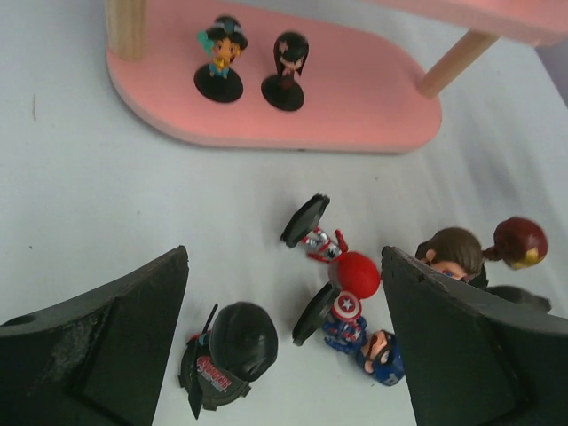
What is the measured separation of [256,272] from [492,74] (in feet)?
1.890

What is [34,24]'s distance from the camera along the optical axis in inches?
12.35

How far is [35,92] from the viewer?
0.953 feet

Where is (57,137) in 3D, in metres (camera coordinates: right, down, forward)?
(-0.189, -0.065, 0.283)

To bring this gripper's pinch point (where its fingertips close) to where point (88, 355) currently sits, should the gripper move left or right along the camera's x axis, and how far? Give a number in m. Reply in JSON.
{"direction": "left", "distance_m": 0.042}

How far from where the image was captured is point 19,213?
251 mm

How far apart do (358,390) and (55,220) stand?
0.280 metres

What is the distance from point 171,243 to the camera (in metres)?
0.285

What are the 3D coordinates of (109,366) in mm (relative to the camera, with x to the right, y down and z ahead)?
(-44, 38, 85)

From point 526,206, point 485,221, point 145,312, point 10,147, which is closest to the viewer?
point 145,312

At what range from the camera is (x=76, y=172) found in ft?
0.911

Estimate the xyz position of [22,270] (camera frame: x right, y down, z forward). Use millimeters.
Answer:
(-184, 38, 239)

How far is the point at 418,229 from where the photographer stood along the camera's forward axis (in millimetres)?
396

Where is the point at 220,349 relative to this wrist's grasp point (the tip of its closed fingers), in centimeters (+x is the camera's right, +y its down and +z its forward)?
(-3.6, 5.9, 4.9)

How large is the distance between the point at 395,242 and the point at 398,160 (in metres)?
0.113

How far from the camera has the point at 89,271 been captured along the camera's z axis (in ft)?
0.834

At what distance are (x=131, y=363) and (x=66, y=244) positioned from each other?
7.85 inches

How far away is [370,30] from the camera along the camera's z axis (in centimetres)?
51.4

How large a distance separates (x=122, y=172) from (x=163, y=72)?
0.100 m

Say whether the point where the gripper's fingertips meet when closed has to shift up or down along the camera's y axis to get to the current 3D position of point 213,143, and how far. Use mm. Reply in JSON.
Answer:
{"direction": "up", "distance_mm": 84}

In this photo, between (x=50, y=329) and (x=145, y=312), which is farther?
(x=145, y=312)

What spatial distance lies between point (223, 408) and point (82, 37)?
0.352m

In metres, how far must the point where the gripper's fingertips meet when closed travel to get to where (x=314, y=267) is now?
0.182

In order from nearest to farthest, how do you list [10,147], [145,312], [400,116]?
[145,312] < [10,147] < [400,116]

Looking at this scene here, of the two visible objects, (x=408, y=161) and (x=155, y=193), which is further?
(x=408, y=161)

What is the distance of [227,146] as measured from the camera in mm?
341

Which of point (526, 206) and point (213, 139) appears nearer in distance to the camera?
point (213, 139)
